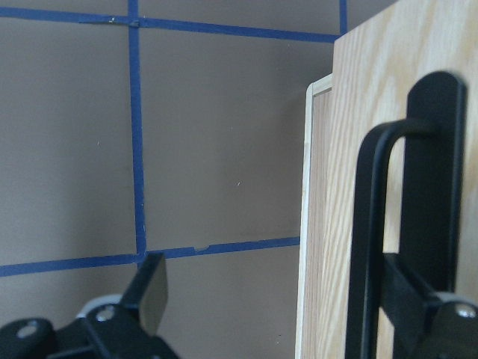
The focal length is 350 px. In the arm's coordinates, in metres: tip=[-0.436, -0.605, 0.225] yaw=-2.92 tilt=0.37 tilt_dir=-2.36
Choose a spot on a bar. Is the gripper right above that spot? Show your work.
Bar: pixel (366, 262)
Where the gripper would land: (196, 213)
Error right in the picture ~ 0.028 m
Error up in the picture ~ 0.005 m (measured in the arm's xy plane; from this camera angle, the point appears below the landing spot)
Picture right, in the arm's axes = (cos(yaw), sin(yaw)) = (cos(-2.92), sin(-2.92)) = (-0.976, -0.220)
Picture up, in the arm's axes = (-sin(yaw), cos(yaw)) = (0.220, -0.976)
Move = error right * picture right + error up * picture up = 0.028 * (-0.976, -0.220) + 0.005 * (0.220, -0.976) = (-0.026, -0.011) m
Target = tip + move = (-0.436, -0.605) + (-0.026, -0.011) = (-0.462, -0.616) m
Distance to move = sqrt((-0.026)**2 + (-0.011)**2) = 0.028 m
Lined up (within 0.02 m)? 0.028 >= 0.02, so no
